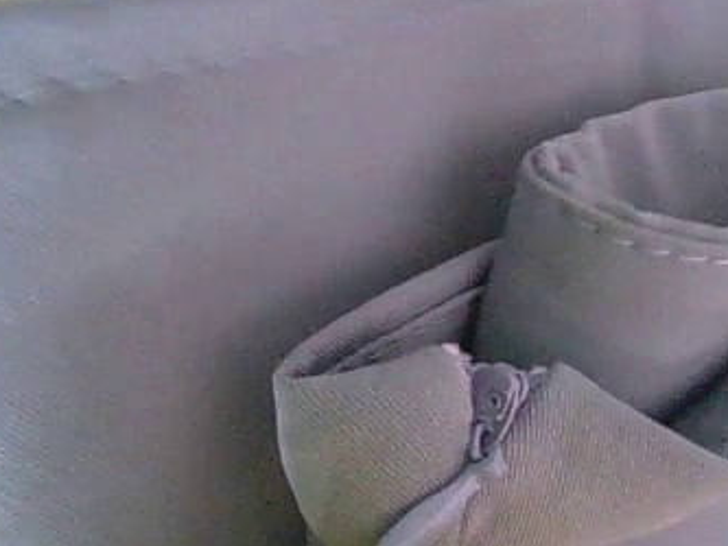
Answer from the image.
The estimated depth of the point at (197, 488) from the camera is 94 millimetres.
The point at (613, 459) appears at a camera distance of 89 millimetres.
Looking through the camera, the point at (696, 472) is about 94 millimetres away.
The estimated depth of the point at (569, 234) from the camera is 94 millimetres.
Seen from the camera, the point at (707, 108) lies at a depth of 114 millimetres.
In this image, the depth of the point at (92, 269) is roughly 86 millimetres.
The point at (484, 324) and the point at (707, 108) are 45 millimetres apart.
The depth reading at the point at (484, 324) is 101 millimetres.
